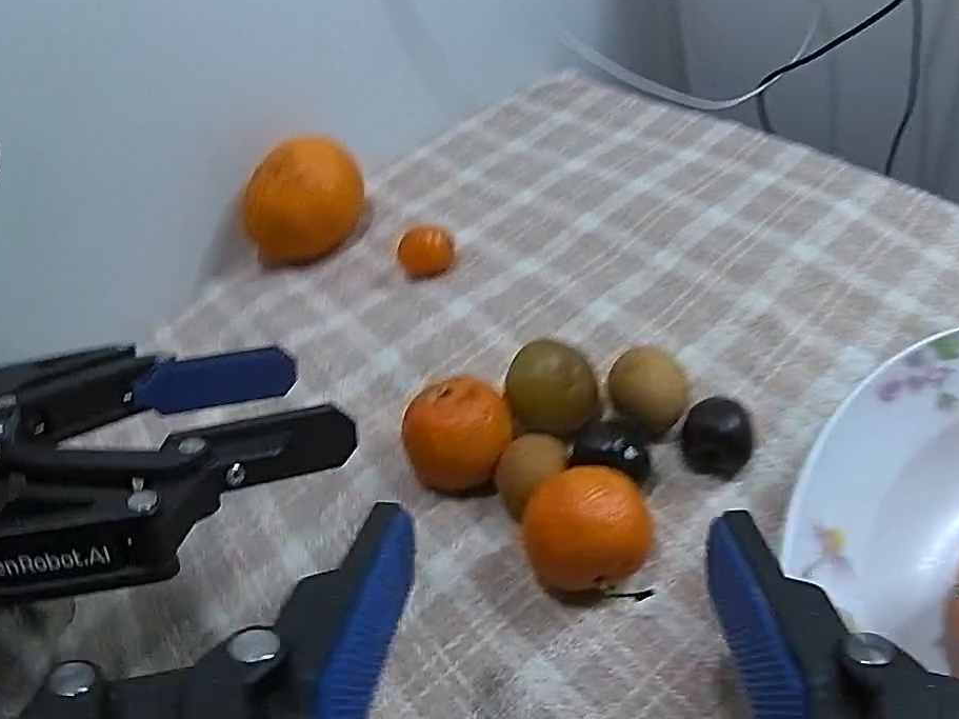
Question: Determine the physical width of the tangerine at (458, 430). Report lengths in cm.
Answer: 3.6 cm

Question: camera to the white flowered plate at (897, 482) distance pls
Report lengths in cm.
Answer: 16.6 cm

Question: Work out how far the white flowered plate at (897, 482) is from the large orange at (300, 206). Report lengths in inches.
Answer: 11.9 in

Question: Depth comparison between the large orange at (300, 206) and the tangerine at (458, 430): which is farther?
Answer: the large orange

